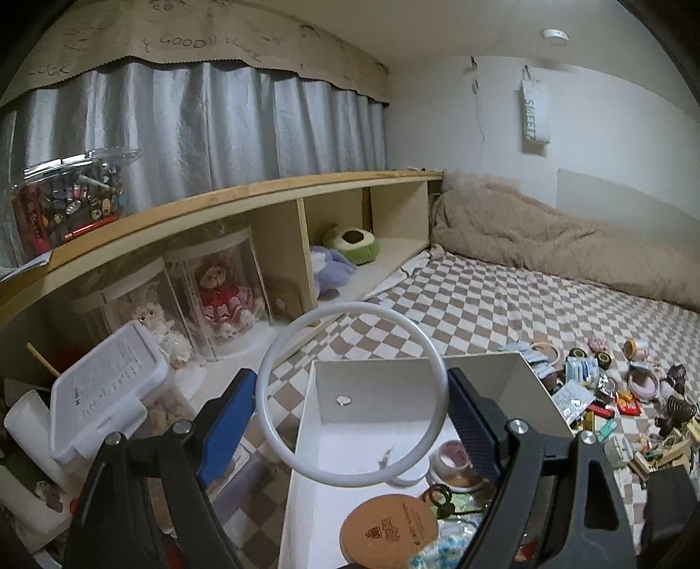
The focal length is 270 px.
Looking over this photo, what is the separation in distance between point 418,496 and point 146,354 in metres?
0.307

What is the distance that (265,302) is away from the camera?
20.41 inches

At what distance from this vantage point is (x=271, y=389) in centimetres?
40.4

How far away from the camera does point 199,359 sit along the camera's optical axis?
0.418m

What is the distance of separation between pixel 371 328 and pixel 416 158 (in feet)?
3.456

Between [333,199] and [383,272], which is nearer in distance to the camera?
[383,272]

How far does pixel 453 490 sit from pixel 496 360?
0.547 feet

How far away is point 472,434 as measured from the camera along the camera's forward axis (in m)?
0.075

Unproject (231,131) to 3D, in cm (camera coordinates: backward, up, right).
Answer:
(-55.3, 44.1, -30.2)

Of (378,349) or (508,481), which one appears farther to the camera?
(378,349)

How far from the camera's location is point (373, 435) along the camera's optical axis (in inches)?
12.86

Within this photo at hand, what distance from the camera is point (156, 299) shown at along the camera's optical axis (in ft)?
1.129

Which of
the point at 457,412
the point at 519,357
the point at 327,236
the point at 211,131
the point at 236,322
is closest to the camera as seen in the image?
the point at 457,412

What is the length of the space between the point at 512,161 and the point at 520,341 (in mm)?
936

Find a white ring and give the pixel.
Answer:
(280, 345)

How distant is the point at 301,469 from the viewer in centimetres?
9.0

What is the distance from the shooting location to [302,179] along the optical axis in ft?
1.335

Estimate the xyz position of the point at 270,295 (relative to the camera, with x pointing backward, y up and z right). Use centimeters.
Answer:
(-54.4, 1.1, -15.9)
